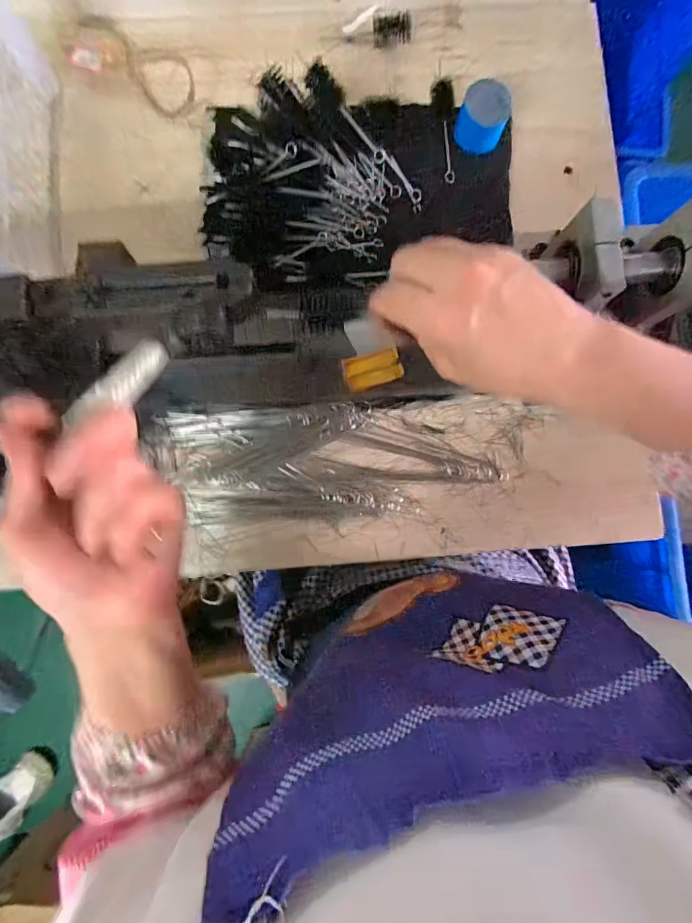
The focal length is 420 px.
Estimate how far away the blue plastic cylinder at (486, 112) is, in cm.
43.8
